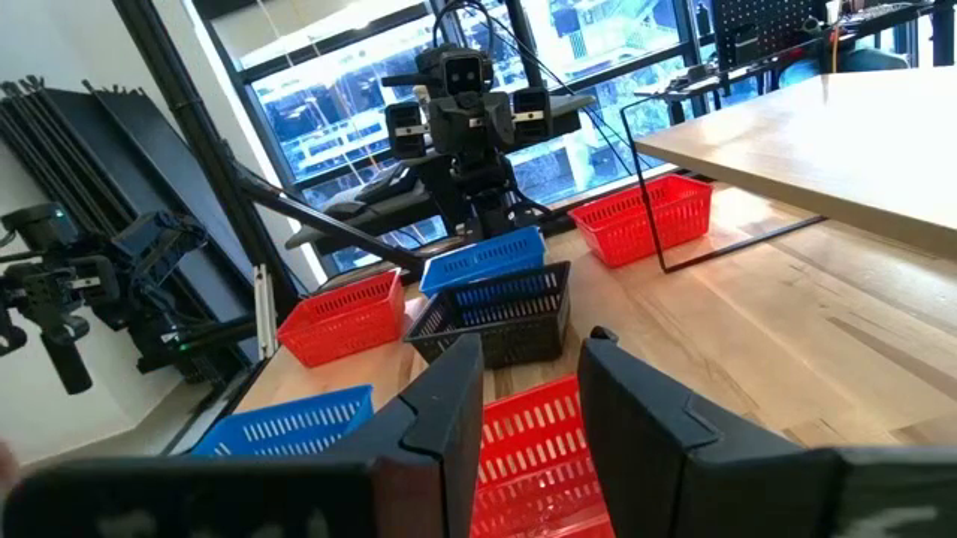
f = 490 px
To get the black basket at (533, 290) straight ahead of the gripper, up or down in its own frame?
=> down
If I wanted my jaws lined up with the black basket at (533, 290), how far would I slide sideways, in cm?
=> 3.9 cm right
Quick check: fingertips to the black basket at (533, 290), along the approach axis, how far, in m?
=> 0.387 m
